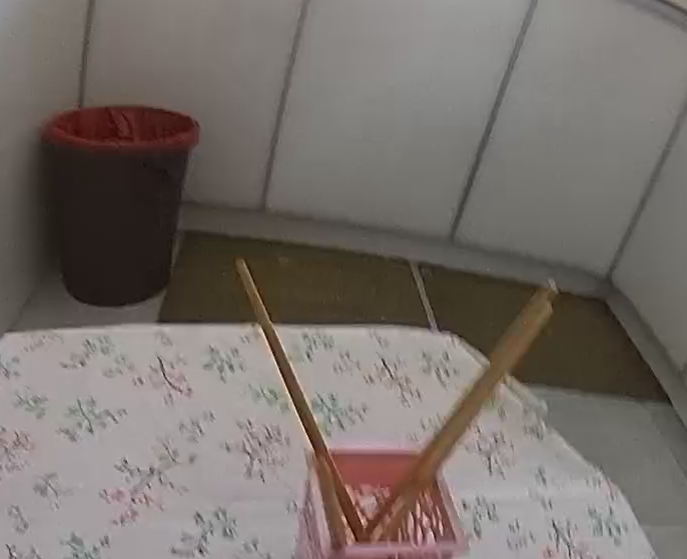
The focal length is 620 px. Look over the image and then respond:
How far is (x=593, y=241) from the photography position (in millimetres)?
1341

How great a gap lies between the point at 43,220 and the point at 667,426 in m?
1.24

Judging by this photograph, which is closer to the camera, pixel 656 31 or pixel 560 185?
pixel 656 31

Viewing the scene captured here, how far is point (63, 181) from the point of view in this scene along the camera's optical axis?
93.0cm

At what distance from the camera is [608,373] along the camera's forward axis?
1.16 metres

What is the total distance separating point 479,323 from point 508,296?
0.551ft

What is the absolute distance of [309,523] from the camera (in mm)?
317

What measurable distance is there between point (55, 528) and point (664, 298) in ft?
3.87

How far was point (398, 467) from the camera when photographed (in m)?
0.35

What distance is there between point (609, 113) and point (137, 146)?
0.91 meters

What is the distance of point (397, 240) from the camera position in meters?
1.35

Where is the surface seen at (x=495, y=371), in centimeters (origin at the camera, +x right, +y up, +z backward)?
(8.1, -4.8, -32.2)

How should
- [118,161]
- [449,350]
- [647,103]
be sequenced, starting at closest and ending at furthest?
[449,350] → [118,161] → [647,103]

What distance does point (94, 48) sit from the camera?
3.505 feet

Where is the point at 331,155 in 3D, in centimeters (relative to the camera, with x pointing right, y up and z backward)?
(-2.7, 24.8, -122.1)

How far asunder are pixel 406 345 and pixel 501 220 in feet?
2.61

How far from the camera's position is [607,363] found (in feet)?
3.92

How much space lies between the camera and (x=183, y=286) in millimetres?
1128

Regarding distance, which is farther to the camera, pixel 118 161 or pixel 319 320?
pixel 319 320

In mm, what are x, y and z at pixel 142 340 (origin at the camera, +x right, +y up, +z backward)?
(-182, -48, -538)

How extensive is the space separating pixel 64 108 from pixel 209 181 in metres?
0.34

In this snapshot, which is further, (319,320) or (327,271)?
(327,271)

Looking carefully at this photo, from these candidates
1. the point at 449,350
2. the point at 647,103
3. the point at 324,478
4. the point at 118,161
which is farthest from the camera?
the point at 647,103
